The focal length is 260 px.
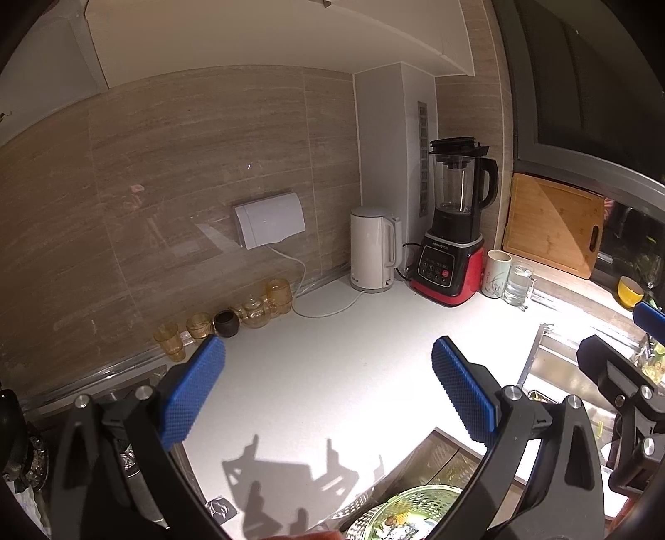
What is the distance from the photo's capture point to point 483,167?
548 millimetres

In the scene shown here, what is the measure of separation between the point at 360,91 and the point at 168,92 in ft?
1.96

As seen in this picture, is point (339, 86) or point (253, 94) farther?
point (339, 86)

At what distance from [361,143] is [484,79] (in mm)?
495

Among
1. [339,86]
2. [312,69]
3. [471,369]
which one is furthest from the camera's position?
[339,86]

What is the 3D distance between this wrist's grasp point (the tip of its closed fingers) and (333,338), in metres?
0.53

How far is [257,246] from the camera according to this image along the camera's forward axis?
2.131 feet

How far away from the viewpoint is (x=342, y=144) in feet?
2.52

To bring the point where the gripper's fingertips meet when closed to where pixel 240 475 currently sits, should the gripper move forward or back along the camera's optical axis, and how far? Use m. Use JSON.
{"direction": "forward", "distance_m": 0.187}

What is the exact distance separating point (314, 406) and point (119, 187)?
2.108 ft

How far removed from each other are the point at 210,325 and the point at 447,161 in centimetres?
78.1

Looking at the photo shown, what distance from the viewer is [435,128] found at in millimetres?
726

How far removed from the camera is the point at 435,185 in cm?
72.1

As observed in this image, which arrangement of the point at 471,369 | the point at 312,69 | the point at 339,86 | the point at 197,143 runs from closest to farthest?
1. the point at 471,369
2. the point at 197,143
3. the point at 312,69
4. the point at 339,86

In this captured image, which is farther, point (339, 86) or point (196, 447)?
point (339, 86)

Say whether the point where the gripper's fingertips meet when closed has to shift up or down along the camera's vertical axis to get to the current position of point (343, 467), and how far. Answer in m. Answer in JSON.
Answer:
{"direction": "down", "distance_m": 0.292}

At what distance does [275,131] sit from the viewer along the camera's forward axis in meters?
0.62

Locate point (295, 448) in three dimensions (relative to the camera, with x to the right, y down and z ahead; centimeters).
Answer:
(-5.7, 31.4, 37.4)

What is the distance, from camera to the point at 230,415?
438 millimetres

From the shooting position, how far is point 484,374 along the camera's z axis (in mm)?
74

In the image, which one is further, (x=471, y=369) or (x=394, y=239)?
(x=394, y=239)

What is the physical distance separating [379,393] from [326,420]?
121mm

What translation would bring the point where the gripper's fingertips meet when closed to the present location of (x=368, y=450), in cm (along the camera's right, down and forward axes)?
(7.1, 27.5, 23.1)

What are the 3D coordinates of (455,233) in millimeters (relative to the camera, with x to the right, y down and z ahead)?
(364, -107, 658)

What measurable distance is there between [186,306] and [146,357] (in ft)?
0.67

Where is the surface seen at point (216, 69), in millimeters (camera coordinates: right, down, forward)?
(-278, -506, 447)

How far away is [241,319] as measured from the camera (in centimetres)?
70.4
